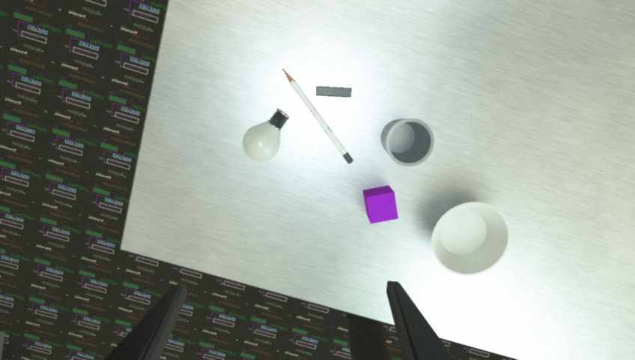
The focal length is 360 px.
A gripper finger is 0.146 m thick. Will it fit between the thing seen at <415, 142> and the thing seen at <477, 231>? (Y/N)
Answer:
N
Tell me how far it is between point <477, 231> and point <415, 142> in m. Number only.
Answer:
0.124
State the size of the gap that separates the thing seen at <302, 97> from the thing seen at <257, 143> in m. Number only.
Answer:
0.021
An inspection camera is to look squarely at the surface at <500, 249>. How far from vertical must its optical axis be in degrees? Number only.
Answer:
58
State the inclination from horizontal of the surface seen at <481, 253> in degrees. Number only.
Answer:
56
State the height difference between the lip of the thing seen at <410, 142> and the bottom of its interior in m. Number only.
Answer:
0.046
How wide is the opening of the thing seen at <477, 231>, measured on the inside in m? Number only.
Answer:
0.079
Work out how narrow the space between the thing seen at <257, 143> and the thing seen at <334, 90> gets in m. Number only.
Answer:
0.033
